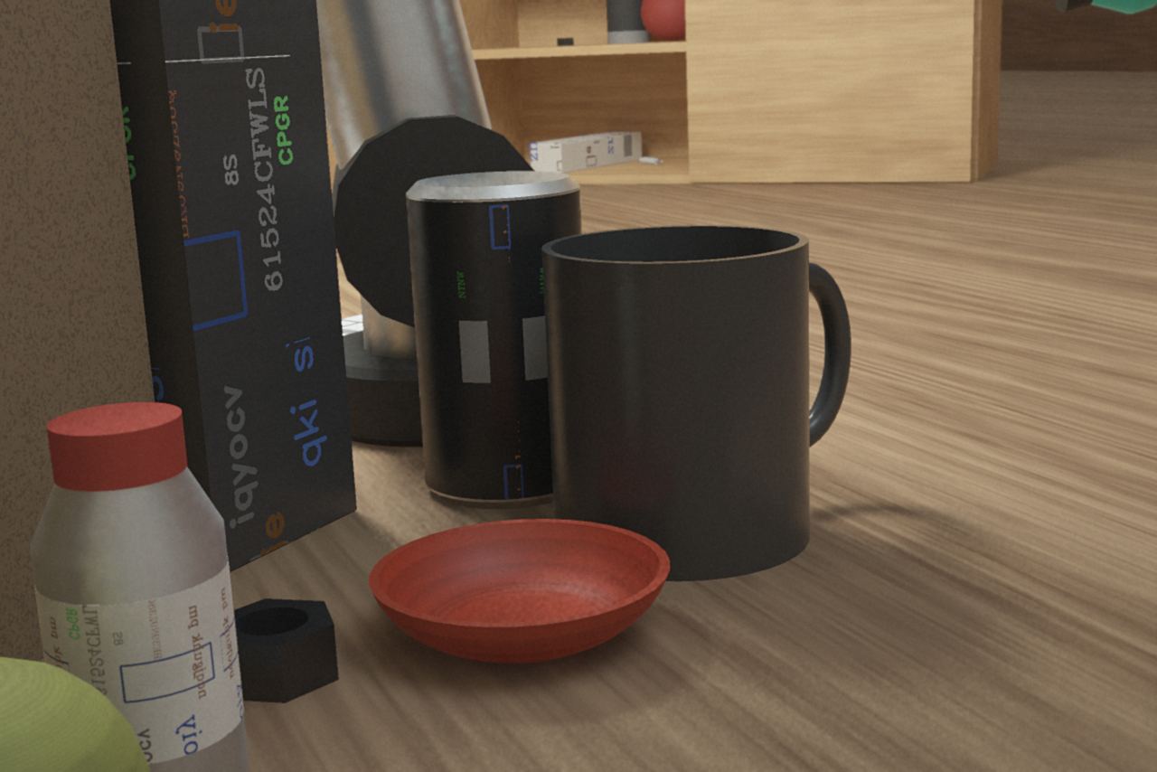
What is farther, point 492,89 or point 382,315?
point 492,89

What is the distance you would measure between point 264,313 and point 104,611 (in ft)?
0.633

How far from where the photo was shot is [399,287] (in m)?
0.631

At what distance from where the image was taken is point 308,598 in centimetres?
47.2

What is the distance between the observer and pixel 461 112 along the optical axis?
64.2 centimetres

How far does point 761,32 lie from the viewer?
5.325 ft

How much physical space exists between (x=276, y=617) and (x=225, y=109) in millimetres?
170

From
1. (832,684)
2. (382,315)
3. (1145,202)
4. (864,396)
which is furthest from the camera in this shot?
(1145,202)

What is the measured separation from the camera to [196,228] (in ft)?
1.546

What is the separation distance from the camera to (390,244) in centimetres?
62.6

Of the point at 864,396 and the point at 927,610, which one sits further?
the point at 864,396

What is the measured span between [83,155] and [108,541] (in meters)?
0.164

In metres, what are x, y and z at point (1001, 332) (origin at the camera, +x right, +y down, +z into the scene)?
(0.241, -0.031, 0.830)

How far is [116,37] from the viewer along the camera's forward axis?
1.513 ft

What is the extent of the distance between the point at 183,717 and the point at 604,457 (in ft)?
0.580

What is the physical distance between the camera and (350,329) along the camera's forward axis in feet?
2.715

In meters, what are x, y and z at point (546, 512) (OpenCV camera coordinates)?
(-0.012, 0.047, 0.549)
